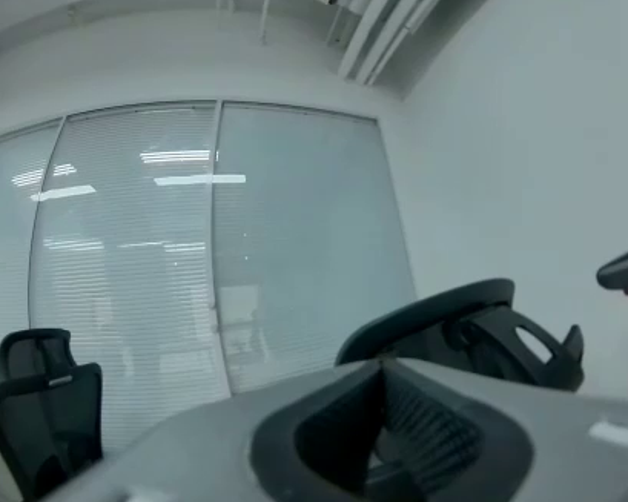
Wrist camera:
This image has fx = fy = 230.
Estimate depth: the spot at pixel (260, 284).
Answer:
1.484 m
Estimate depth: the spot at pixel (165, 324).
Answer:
1.298 m
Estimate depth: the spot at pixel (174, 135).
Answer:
1.532 m
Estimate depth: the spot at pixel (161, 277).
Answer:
1.346 m
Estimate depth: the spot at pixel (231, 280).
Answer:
1.446 m
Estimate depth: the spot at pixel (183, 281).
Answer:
1.374 m
